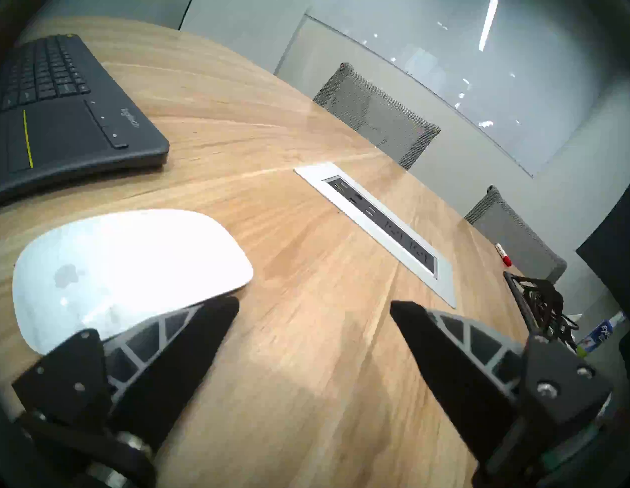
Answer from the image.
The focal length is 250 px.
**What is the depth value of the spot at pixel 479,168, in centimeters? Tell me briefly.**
The distance between the lens and the spot at pixel 479,168 is 207.4 cm.

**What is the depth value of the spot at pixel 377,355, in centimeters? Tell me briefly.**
The distance between the lens and the spot at pixel 377,355 is 15.4 cm.

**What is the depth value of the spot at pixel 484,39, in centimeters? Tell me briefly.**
The distance between the lens and the spot at pixel 484,39 is 165.6 cm.

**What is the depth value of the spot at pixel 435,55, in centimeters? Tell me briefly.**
The distance between the lens and the spot at pixel 435,55 is 190.7 cm.

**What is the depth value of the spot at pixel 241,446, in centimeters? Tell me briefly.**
The distance between the lens and the spot at pixel 241,446 is 8.3 cm.

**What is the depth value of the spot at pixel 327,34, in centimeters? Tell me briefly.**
The distance between the lens and the spot at pixel 327,34 is 223.4 cm.

